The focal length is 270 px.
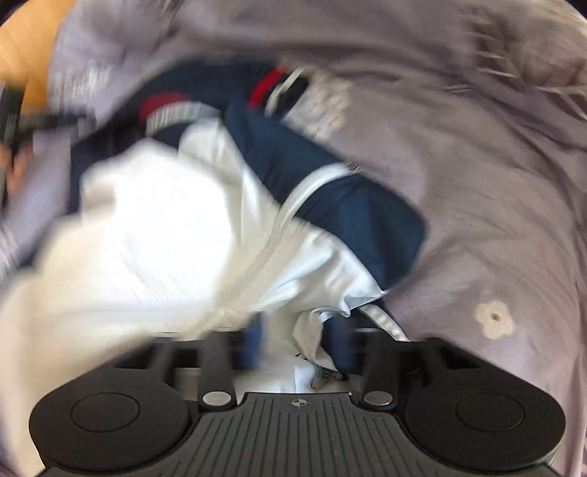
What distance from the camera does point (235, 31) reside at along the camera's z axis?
29.6 cm

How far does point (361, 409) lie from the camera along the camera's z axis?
0.050 meters

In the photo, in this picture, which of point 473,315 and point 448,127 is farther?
point 448,127

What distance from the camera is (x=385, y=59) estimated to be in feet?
0.838

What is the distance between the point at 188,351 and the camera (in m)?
0.072

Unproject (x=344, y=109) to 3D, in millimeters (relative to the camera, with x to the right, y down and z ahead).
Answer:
(47, -140, 248)

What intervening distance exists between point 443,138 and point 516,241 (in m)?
0.115

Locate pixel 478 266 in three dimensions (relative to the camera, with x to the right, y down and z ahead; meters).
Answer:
(0.133, 0.014, 0.169)

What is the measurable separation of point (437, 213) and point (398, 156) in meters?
0.061

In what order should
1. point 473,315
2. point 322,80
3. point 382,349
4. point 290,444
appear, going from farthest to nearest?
point 322,80
point 473,315
point 382,349
point 290,444

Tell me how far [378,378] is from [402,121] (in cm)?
24.4

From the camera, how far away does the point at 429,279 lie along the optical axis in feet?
0.570

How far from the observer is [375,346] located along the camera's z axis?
7.8cm

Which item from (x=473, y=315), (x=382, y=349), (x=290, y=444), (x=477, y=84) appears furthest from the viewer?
(x=477, y=84)

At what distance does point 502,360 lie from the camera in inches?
5.29

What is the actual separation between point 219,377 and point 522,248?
23.0 cm

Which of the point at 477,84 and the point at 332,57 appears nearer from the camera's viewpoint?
the point at 477,84

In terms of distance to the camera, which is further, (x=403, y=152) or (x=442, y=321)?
(x=403, y=152)

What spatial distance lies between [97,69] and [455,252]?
2.283ft

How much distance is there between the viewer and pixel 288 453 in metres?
0.038

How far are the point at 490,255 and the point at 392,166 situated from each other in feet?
0.361

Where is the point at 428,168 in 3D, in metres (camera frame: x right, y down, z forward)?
(0.112, -0.068, 0.209)

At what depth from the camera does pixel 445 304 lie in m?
0.162
